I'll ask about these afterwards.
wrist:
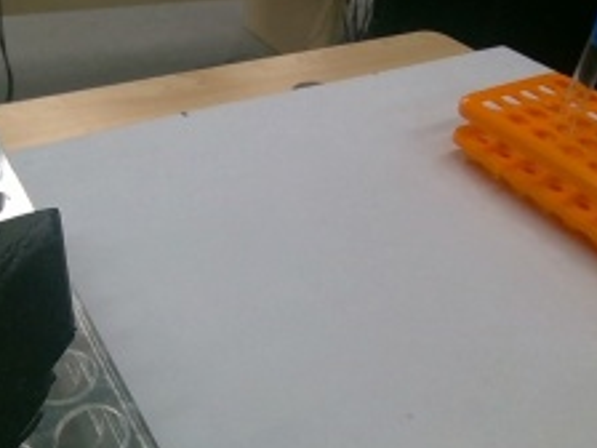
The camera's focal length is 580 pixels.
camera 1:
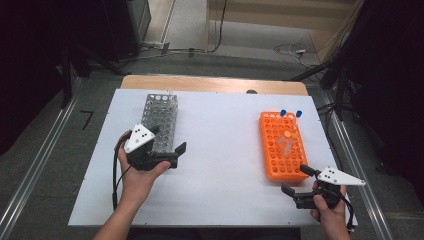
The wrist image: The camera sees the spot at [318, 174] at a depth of 40.5 cm.
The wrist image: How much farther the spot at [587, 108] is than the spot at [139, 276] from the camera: 12.4 cm.
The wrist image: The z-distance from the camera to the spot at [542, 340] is 31.1 cm.
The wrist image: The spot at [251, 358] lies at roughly 27.7 cm from the camera.
